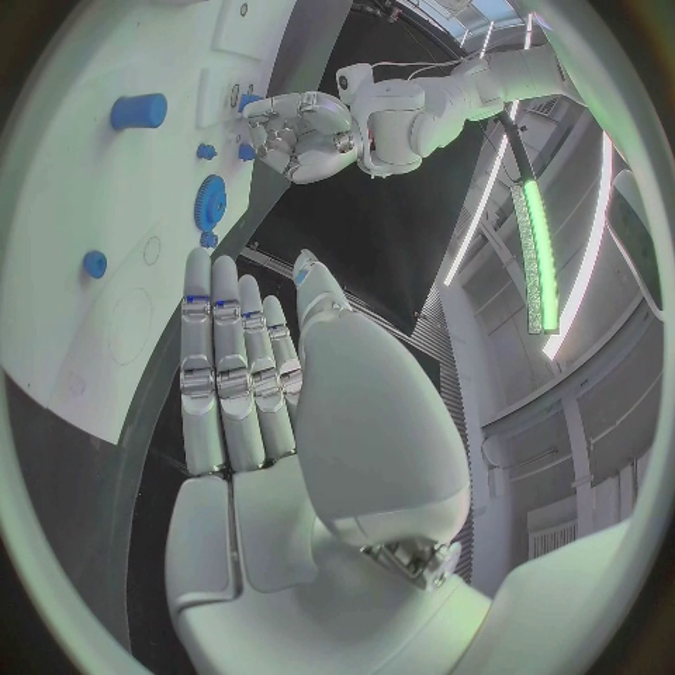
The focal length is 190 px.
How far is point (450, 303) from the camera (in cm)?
209.4
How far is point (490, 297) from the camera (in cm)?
227.2
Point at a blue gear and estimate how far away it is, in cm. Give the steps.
Pixel: (211, 200)
Edge pixels: (210, 176), (210, 231)
Apparent span = 231 − 176 = 55 px
Actual span ≈ 6.0 cm
Distance from the camera = focal length × actual span / apparent span = 190 × 6.0 / 55 = 20.7 cm
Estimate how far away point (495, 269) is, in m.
2.25
